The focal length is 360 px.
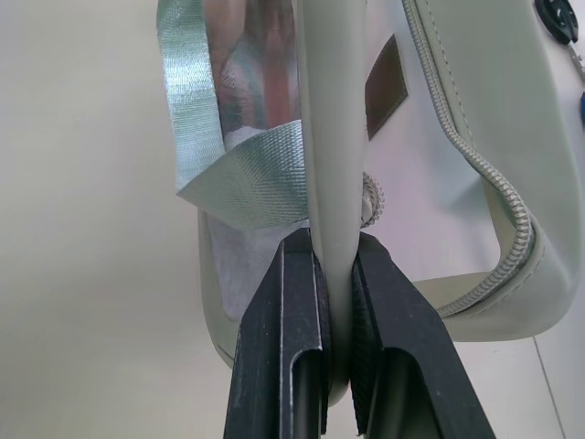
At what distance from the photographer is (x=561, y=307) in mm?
88

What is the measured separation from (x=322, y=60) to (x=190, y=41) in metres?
0.09

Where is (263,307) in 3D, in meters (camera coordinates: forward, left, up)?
(0.065, 0.004, -0.016)

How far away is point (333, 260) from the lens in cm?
7.0

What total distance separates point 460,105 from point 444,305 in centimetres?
5.6

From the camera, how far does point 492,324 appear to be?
8.9cm

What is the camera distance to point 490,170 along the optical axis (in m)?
0.09

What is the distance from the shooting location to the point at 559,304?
87mm

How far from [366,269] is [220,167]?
0.181 ft

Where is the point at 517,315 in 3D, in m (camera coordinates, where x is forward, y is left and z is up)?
(0.086, -0.056, -0.023)

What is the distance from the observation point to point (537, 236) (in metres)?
0.08

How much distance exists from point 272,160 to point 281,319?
0.146 ft

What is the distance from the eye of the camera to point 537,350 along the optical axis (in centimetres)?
27.2

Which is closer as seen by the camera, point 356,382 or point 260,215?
point 356,382

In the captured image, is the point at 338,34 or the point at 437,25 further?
the point at 437,25

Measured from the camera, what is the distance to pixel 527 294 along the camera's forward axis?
8.3cm

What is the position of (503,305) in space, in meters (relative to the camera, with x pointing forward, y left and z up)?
(0.084, -0.051, -0.020)

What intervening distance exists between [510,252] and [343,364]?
0.05 m

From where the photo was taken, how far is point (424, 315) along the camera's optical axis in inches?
2.41

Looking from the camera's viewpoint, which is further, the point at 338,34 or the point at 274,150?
the point at 274,150

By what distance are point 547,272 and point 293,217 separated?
2.49 inches
